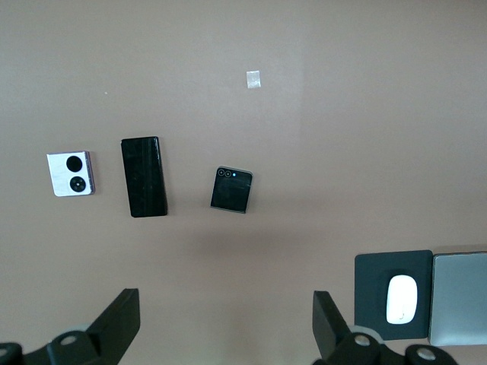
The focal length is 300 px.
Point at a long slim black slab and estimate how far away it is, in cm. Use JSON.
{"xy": [144, 176], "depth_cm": 57.2}
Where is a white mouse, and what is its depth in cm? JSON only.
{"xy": [402, 299], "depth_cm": 61.1}
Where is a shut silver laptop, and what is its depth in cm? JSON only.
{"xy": [459, 296], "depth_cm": 61.2}
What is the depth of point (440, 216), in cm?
59.2
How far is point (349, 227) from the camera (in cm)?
59.9
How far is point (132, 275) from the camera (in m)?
0.62
